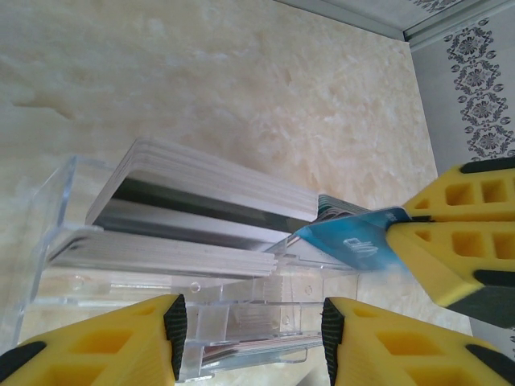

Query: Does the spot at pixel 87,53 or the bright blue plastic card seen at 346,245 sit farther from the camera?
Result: spot at pixel 87,53
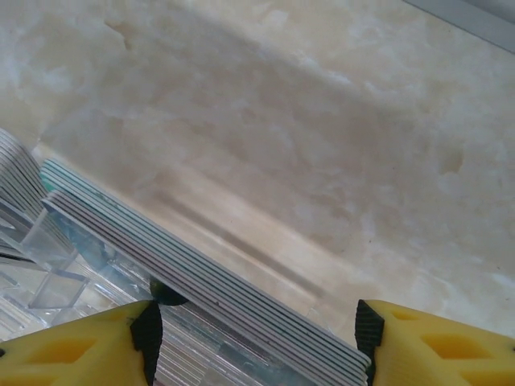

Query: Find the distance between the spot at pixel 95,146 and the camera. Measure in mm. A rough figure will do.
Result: 197
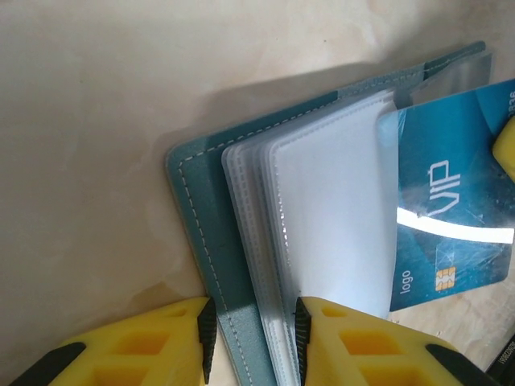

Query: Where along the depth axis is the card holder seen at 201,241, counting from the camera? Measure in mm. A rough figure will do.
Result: 84
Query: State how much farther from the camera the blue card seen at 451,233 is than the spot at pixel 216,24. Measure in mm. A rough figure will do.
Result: 46
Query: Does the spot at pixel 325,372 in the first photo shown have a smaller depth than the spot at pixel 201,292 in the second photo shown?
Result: No.
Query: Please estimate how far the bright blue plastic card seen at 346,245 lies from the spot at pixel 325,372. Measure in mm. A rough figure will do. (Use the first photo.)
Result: 206
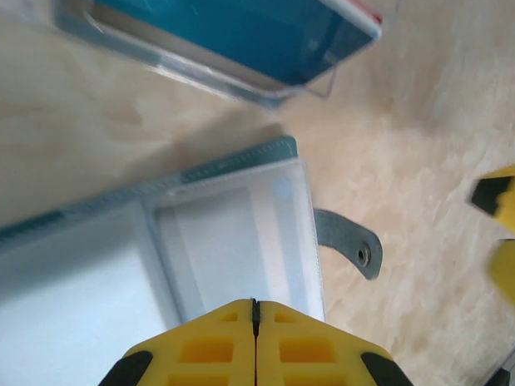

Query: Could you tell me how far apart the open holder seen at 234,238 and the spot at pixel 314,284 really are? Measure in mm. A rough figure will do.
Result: 44
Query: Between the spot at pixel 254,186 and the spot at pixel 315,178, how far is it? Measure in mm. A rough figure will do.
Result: 59
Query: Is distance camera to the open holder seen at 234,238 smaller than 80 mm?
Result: No.
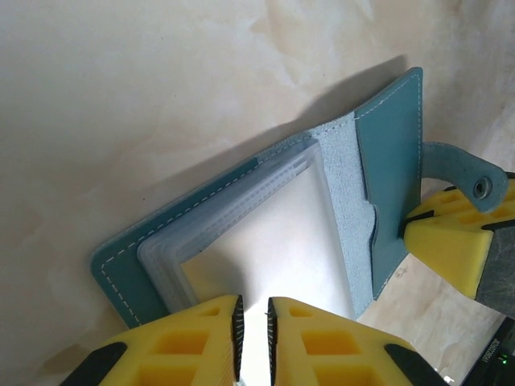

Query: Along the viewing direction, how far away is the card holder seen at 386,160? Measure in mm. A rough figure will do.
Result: 139
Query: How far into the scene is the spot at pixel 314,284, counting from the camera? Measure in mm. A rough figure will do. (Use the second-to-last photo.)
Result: 146
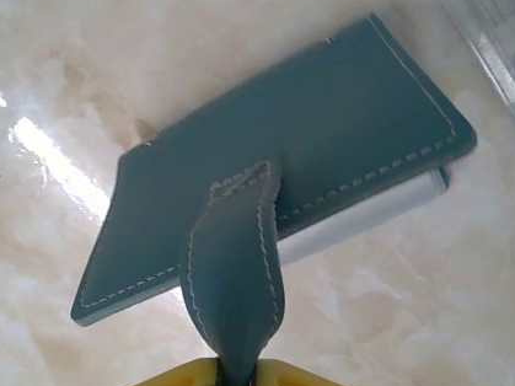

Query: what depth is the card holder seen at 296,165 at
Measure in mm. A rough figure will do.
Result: 118
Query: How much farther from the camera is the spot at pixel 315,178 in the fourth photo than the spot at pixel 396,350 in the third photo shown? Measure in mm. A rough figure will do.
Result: 114
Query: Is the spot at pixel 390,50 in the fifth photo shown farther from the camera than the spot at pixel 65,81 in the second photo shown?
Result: No.
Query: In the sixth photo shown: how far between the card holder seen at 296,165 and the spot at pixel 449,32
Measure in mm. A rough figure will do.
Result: 95
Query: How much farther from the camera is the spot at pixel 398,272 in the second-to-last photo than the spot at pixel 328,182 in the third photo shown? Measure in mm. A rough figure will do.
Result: 103
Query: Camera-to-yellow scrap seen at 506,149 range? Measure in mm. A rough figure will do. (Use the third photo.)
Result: 104
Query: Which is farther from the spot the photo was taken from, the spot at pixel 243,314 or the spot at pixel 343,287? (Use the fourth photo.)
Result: spot at pixel 343,287
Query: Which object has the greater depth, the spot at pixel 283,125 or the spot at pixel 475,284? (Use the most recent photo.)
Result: spot at pixel 475,284
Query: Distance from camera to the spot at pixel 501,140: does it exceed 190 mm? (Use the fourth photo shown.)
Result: Yes.
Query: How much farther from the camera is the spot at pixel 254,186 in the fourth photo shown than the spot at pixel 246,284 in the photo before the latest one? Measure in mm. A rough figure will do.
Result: 29
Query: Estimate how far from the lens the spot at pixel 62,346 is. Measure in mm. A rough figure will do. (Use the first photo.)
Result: 62
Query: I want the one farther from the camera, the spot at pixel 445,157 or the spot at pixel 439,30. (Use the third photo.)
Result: spot at pixel 439,30
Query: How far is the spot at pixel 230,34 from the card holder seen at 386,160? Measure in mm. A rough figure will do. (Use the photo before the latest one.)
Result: 87
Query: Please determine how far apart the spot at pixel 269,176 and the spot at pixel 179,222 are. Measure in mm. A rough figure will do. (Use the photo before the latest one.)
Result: 30
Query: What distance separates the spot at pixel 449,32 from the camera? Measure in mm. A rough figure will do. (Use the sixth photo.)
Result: 174
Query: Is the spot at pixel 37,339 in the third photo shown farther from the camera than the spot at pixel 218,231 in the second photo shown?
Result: No.
